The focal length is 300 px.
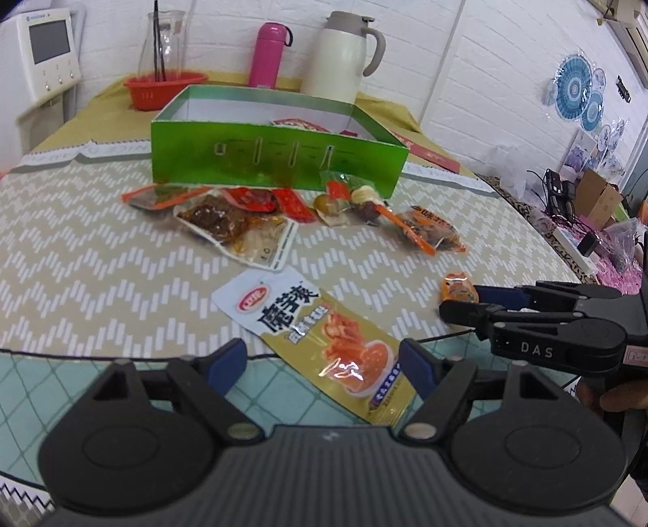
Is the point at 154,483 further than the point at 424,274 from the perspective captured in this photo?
No

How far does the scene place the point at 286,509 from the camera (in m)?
0.04

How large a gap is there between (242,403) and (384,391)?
8.2 centimetres

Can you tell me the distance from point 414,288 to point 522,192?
0.83 meters

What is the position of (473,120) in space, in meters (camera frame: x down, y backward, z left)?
(-0.491, -0.832, -0.461)

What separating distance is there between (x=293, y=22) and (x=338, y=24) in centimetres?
12.8

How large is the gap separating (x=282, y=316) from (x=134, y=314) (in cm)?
9.9

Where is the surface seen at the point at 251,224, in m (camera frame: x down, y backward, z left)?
(-0.036, -0.234, 0.066)

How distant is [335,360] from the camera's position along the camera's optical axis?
175 millimetres

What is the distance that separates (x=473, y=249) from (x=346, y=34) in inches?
20.38

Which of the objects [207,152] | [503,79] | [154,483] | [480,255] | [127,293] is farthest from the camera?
[503,79]

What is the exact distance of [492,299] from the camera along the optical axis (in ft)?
0.75

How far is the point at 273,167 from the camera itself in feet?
0.97

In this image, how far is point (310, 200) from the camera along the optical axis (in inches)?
12.22

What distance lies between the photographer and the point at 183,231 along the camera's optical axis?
22.6cm

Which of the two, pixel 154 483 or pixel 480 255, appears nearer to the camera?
pixel 154 483

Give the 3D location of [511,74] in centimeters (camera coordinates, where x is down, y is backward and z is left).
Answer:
(-65.2, -72.1, -59.6)

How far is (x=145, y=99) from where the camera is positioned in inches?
16.58

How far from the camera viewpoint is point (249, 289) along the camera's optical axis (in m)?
0.20

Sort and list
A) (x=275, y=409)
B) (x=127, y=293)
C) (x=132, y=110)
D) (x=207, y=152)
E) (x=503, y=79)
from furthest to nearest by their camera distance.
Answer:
(x=503, y=79) → (x=132, y=110) → (x=207, y=152) → (x=127, y=293) → (x=275, y=409)

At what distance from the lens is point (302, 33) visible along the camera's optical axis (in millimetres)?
554

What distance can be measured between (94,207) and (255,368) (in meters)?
0.23

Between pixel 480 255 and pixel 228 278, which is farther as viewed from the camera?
pixel 480 255
